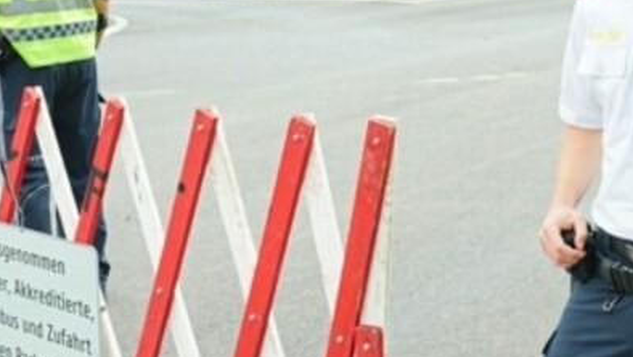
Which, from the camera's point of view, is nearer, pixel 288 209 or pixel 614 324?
pixel 614 324

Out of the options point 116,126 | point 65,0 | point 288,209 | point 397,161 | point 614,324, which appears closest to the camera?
point 614,324

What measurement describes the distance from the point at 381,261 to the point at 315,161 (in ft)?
1.15

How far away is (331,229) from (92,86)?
8.19 ft

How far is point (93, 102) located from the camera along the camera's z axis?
16.9 ft

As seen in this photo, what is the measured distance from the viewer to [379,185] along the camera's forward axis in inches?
104

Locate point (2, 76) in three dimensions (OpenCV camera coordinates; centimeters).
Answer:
(-137, -45, 481)

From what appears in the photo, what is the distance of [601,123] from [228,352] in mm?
2331

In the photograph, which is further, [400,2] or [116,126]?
[400,2]

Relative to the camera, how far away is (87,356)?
130 inches

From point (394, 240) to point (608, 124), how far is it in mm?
3536

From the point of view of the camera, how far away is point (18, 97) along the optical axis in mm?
4812

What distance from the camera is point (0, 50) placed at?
4699 mm

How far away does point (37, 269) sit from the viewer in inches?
133

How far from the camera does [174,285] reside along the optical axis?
328cm

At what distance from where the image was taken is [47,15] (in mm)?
4785

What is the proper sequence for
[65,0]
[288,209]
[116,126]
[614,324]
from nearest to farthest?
1. [614,324]
2. [288,209]
3. [116,126]
4. [65,0]

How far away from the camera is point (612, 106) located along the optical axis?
7.82ft

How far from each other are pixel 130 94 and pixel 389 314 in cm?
659

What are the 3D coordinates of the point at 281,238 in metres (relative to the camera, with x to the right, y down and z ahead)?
(-0.09, 0.16, 2.94)

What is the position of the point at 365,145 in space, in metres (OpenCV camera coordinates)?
(0.12, -0.08, 2.62)

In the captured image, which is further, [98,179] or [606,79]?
[98,179]

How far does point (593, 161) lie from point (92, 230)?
5.24ft
